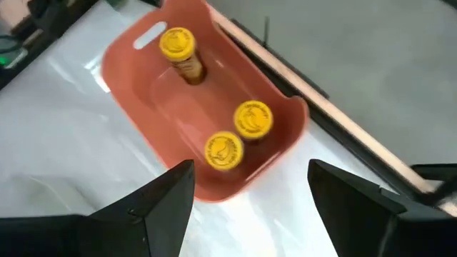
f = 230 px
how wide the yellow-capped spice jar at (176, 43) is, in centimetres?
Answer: About 4.6 cm
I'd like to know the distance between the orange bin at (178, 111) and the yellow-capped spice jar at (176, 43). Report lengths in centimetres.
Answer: About 13.6 cm
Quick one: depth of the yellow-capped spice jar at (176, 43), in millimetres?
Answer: About 328 mm
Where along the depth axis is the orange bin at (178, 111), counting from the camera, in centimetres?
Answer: About 43.0 cm
